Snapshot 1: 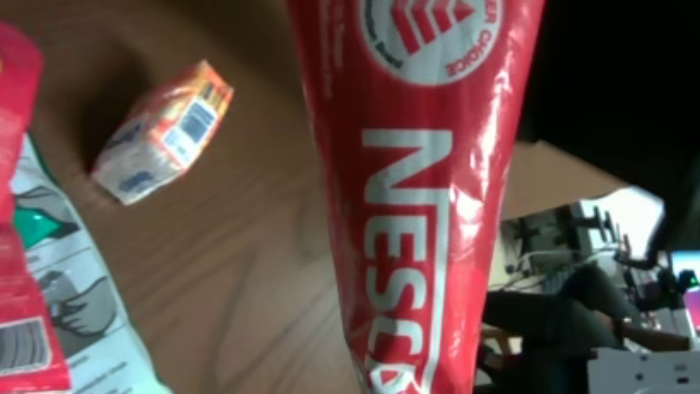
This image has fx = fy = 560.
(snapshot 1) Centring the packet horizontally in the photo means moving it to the right.
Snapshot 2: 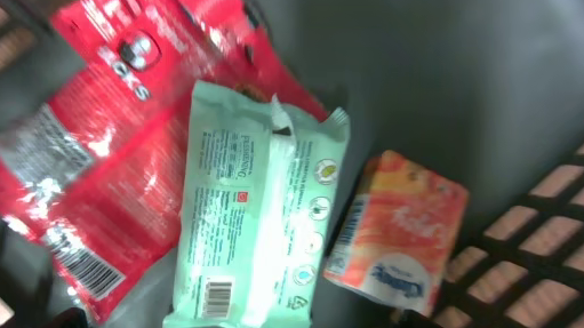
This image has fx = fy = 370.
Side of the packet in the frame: right.
